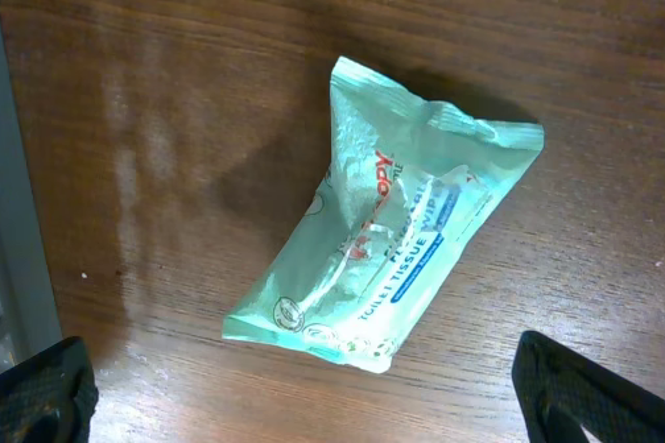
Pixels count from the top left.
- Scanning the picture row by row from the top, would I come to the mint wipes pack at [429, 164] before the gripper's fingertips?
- Yes.
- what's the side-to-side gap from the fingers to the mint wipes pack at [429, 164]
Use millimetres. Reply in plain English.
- That's 43 mm to the right.
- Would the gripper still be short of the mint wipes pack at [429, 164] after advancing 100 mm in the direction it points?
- no
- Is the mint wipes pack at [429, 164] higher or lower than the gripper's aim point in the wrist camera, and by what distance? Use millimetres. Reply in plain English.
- Roughly 21 mm up.
